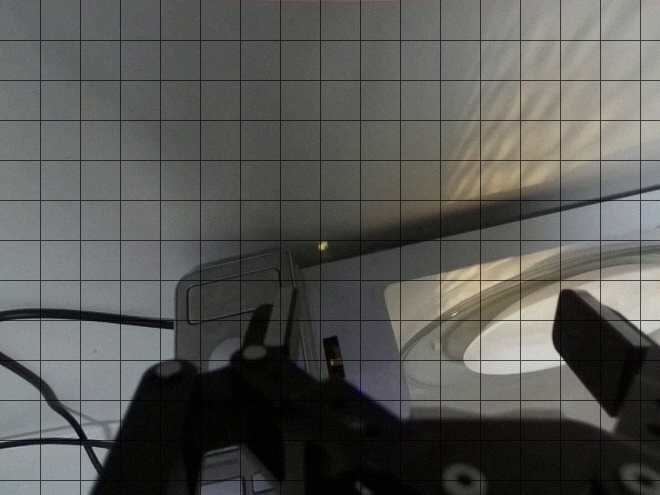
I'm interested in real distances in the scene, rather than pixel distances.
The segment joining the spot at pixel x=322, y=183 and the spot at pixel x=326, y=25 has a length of 3.9 inches.
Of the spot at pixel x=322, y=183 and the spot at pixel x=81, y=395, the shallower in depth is the spot at pixel x=322, y=183.
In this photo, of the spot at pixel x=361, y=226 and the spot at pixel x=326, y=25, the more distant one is the spot at pixel x=361, y=226.
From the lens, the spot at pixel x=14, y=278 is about 12.0 inches away.
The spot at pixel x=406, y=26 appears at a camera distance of 8.2 inches.
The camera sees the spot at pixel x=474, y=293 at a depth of 13.4 inches.
